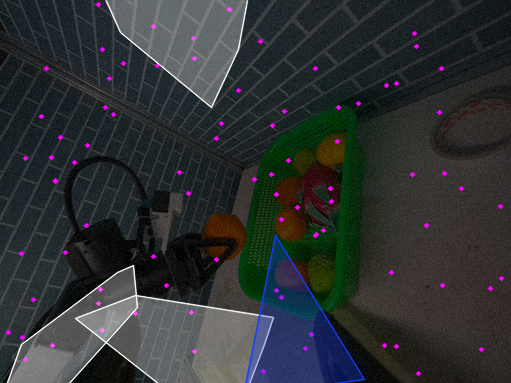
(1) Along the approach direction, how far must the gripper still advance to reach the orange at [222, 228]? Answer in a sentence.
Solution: The orange at [222, 228] lies ahead of the gripper tips, along the gripper axis, by 214 mm.
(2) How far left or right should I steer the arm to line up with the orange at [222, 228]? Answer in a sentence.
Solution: Taken left-right from the claw, the orange at [222, 228] is located 1 mm right.
